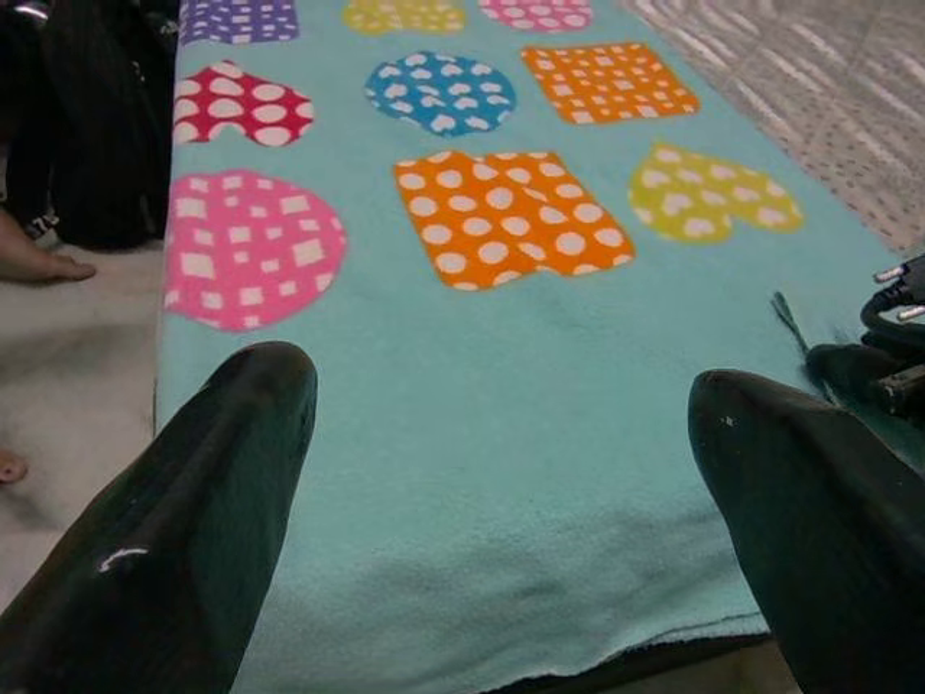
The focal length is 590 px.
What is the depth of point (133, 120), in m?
0.797
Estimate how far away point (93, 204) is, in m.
0.863
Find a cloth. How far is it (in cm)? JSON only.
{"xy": [506, 519], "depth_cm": 26.1}
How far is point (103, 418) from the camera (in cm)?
76.2
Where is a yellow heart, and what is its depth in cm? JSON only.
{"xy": [688, 194], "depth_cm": 43.8}
